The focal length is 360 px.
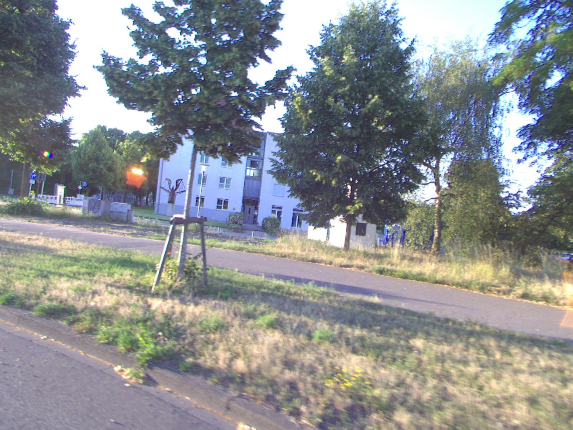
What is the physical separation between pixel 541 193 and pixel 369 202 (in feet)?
40.3

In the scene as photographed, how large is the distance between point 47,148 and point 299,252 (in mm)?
16279

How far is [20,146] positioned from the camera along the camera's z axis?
2076cm

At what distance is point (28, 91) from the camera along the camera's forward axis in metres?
10.0

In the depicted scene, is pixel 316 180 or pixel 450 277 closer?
pixel 450 277

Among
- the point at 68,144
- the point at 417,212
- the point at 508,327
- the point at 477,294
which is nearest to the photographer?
the point at 508,327

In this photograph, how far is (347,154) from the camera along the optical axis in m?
12.9

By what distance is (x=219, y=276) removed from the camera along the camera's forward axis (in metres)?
8.08

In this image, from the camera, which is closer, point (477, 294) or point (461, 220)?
point (477, 294)

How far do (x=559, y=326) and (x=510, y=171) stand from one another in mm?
14042

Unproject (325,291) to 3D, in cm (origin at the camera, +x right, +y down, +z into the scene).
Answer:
(84, 154, 759)

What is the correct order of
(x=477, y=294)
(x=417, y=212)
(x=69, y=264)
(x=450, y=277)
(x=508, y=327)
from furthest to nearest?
(x=417, y=212) > (x=450, y=277) > (x=477, y=294) > (x=69, y=264) > (x=508, y=327)

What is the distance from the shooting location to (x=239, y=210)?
47.9m

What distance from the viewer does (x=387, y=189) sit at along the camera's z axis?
42.9 ft

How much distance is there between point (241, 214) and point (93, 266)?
111ft

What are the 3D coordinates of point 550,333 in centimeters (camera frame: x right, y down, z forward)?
(464, 199, 616)

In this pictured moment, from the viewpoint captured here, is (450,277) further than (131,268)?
Yes

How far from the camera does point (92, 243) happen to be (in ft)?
39.2

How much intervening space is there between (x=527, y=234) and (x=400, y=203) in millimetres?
11014

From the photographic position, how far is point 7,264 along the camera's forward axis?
6.85 m

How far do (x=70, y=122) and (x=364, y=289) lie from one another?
2002 cm

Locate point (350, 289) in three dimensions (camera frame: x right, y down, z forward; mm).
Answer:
(1506, 1679, 8470)

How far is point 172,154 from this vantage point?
6.80 metres
